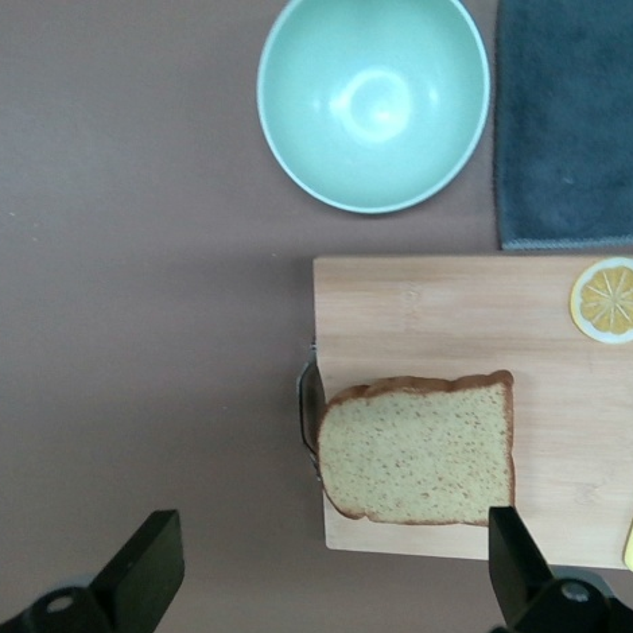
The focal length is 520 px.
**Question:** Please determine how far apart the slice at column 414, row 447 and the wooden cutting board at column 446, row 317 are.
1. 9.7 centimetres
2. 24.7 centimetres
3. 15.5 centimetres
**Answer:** 1. 9.7 centimetres

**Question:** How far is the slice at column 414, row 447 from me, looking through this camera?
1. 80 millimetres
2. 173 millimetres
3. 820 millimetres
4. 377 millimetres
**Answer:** 4. 377 millimetres

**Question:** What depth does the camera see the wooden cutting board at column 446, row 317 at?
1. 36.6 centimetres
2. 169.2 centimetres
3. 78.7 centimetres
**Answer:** 1. 36.6 centimetres

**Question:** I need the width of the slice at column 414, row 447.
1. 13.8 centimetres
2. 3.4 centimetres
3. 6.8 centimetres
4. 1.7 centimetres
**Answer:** 1. 13.8 centimetres

